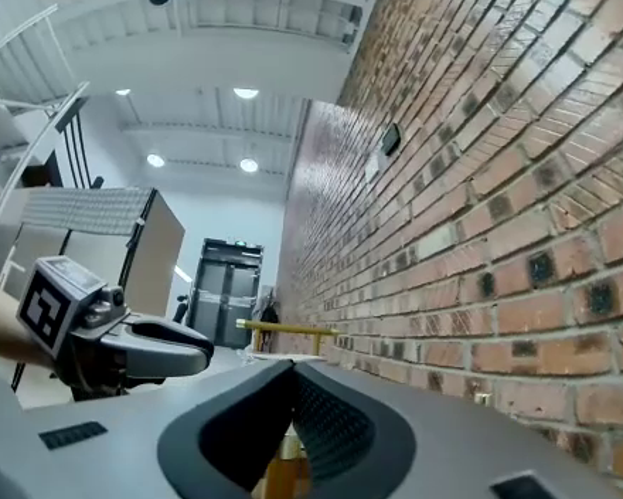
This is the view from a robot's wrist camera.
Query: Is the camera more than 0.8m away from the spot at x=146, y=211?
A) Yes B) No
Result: A) Yes
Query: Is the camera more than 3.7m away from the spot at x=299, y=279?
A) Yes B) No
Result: B) No
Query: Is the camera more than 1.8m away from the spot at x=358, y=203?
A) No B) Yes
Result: A) No
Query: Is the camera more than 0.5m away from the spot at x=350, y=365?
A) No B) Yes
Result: B) Yes
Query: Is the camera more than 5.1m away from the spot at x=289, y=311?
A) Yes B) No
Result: B) No
